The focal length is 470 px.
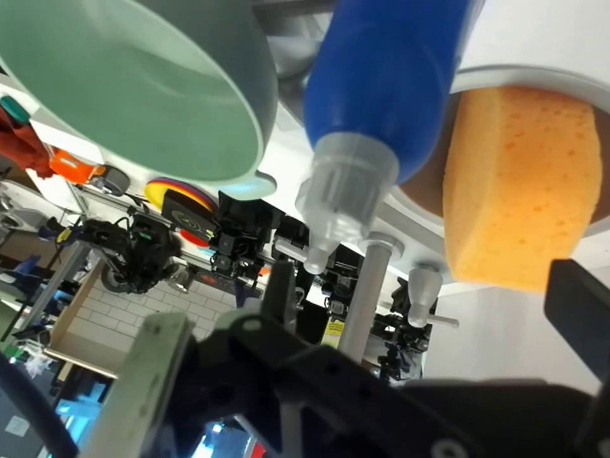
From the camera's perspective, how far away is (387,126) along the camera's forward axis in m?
0.126

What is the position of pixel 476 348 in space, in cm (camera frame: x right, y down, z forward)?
(15.4, 10.7, 40.8)

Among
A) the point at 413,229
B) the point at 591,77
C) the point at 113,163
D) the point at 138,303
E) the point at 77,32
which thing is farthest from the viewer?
the point at 138,303

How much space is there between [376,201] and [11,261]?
2330mm

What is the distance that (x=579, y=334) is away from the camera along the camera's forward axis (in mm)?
130

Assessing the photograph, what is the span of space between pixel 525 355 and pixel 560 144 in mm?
214

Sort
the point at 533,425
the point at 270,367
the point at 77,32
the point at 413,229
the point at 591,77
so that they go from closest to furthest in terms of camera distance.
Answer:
1. the point at 533,425
2. the point at 270,367
3. the point at 591,77
4. the point at 77,32
5. the point at 413,229

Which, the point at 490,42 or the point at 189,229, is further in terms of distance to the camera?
the point at 189,229

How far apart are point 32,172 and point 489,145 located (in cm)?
134.9

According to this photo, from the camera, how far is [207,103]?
9.51 inches

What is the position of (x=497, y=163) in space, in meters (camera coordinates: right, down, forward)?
(0.094, -0.032, 0.220)

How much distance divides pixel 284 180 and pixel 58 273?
1.218m

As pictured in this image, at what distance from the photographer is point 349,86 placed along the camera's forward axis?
4.88 inches

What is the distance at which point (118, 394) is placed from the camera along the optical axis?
9.3cm

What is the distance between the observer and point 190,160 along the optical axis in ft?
0.794

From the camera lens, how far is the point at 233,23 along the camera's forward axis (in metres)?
0.172

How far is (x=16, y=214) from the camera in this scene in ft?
6.317

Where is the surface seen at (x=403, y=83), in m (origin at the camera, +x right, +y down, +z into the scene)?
(0.027, -0.039, 0.124)

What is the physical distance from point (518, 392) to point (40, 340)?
138.1cm

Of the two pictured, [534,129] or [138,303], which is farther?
[138,303]

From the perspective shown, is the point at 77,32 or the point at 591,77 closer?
the point at 591,77

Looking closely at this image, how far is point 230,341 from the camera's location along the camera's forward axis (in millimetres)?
114

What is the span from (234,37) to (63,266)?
1402mm
